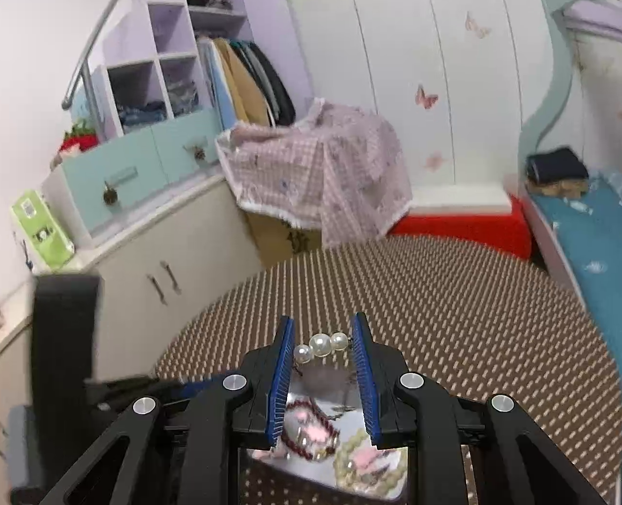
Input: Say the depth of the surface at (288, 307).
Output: ~42.3 centimetres
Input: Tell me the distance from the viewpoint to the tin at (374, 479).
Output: ~18.3 centimetres
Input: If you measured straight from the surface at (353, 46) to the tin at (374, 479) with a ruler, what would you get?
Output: ~175.1 centimetres
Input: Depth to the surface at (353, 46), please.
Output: ~133.5 centimetres
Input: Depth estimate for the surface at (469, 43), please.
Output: ~108.5 centimetres
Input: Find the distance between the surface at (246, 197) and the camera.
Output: ~115.0 centimetres
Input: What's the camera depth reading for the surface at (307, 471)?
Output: ~20.7 centimetres
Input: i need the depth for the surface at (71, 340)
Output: ~7.5 centimetres
